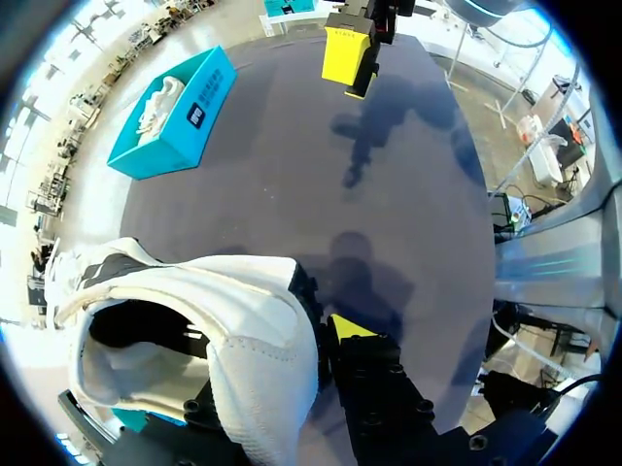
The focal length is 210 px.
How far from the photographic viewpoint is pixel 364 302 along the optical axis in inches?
12.28

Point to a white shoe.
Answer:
(223,330)

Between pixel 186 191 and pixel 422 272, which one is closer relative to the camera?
pixel 422 272

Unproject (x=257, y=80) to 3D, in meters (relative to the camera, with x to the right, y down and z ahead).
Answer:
(-0.152, -0.457, 0.452)

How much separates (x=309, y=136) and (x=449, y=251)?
34.7 centimetres

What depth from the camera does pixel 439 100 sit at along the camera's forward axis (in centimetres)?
35.4

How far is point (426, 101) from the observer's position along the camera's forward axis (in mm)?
358

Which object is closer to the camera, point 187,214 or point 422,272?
point 422,272

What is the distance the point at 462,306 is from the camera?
279 mm

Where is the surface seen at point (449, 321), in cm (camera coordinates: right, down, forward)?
(24.6, 14.8, 27.9)

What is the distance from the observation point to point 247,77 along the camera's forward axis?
18.28 inches

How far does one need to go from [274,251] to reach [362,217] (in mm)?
161

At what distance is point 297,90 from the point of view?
0.416m

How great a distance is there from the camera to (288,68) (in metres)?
0.444

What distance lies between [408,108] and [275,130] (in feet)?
1.014

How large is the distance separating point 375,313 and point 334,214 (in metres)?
0.179

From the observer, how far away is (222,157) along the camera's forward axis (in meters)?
0.410

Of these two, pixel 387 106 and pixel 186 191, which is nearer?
pixel 387 106
